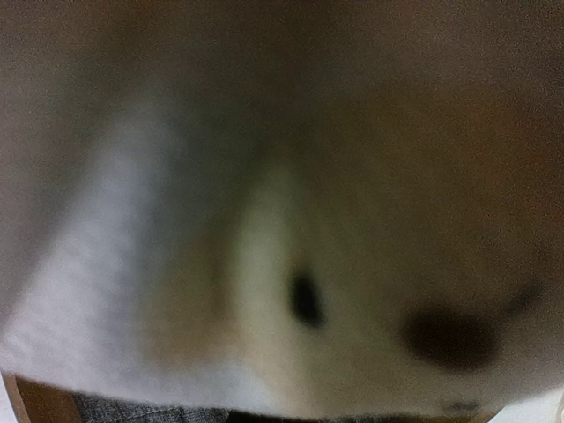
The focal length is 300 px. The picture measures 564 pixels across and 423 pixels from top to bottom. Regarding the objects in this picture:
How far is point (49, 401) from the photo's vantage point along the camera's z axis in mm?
102
